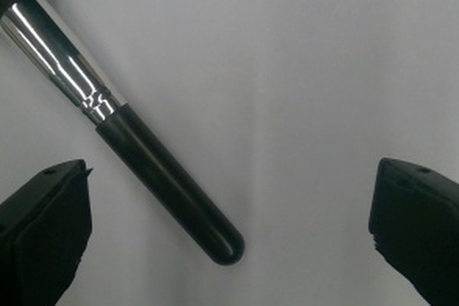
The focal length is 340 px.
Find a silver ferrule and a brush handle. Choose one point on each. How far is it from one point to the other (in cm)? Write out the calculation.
Silver ferrule: at (33, 25), depth ≈ 12.4 cm
Brush handle: at (122, 130), depth ≈ 13.2 cm
Gap across the image ≈ 4.9 cm
Depth gap = 13.2 - 12.4 = 0.8 cm
Straight-line distance = sqrt(gap across the image^2 + depth gap^2) = sqrt(4.9^2 + 0.8^2) = 5.0 cm
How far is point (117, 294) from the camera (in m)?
0.158
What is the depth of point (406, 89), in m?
0.156
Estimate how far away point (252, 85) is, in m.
0.150
